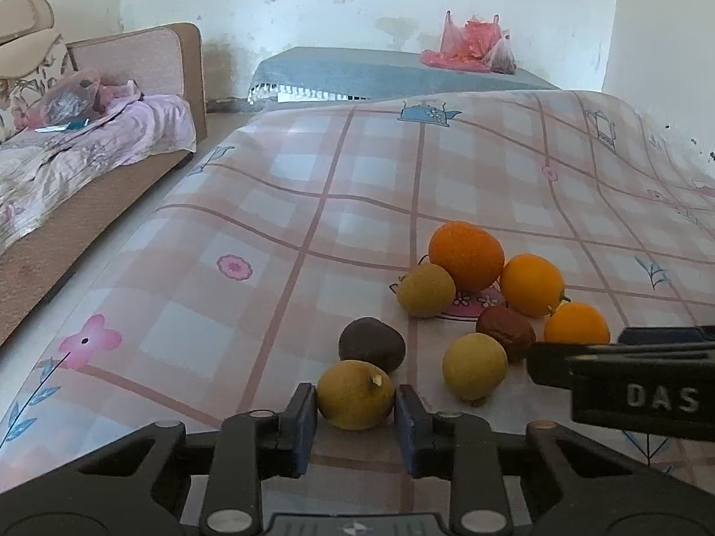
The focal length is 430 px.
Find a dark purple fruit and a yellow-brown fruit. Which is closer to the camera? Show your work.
Dark purple fruit: pixel (371, 346), depth ≈ 18.4 cm
Yellow-brown fruit: pixel (355, 394), depth ≈ 13.2 cm
Depths: 13.2 < 18.4
Closer to the camera: yellow-brown fruit
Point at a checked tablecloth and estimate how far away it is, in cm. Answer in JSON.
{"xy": [290, 202], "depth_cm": 29.9}
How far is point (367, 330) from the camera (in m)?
0.188
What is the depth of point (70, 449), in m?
0.132
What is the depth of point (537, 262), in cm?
22.5
